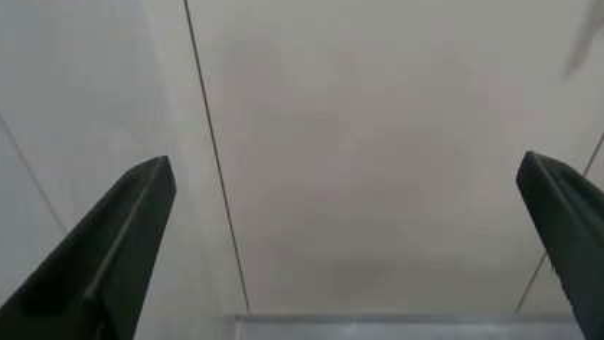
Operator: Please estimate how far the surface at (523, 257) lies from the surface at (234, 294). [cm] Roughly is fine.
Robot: Around 40 cm.
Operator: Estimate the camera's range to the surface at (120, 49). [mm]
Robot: Around 347 mm.
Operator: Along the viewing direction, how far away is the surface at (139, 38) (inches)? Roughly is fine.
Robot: Around 15 in.
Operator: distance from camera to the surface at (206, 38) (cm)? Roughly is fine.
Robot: Around 40 cm.
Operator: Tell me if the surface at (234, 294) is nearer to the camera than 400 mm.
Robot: No.
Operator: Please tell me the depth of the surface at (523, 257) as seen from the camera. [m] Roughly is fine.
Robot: Around 0.60 m.
